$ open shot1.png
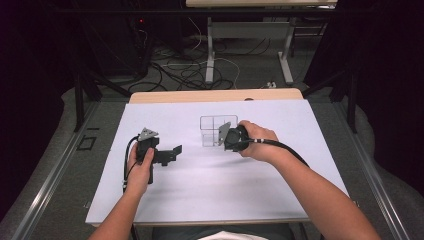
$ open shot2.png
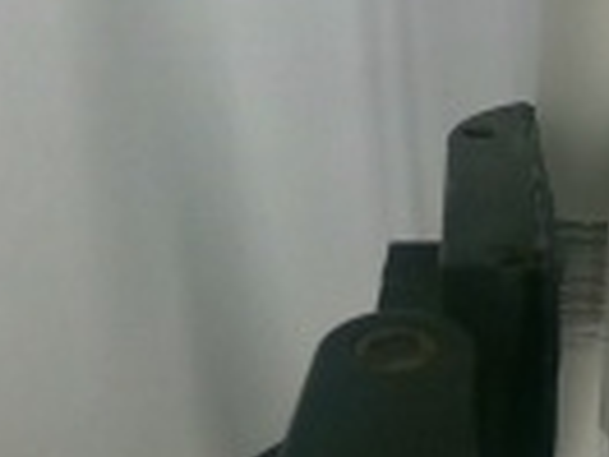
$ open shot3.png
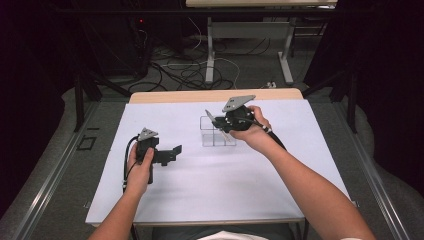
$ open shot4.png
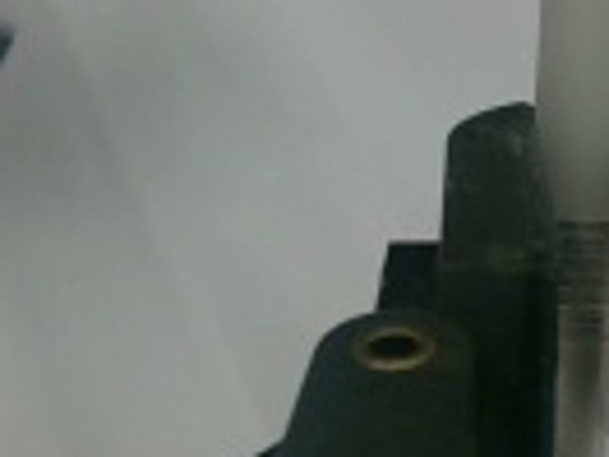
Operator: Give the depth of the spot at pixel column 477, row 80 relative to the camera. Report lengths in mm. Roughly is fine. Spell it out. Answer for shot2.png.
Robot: One hundred eighty-one millimetres
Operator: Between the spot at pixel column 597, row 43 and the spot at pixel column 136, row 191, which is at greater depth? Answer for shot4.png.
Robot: The spot at pixel column 136, row 191
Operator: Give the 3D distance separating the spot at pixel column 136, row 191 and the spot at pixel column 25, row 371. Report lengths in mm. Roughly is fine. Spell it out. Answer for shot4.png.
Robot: Fifty-nine millimetres
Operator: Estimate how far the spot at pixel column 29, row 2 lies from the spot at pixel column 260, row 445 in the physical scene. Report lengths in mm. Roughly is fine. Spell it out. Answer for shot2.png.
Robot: Eighty millimetres
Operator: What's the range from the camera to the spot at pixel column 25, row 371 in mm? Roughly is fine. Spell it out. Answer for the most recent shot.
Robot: Two hundred seventy-seven millimetres
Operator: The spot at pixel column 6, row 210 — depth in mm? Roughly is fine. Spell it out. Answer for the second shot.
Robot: One hundred sixty-three millimetres
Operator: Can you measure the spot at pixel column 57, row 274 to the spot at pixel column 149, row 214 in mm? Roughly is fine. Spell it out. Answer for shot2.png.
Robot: Sixteen millimetres
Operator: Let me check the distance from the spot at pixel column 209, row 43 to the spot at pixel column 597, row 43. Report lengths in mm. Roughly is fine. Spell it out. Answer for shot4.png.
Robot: Two hundred sixty-eight millimetres
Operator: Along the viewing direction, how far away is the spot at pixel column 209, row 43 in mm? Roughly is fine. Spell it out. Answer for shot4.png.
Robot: Three hundred thirty-six millimetres
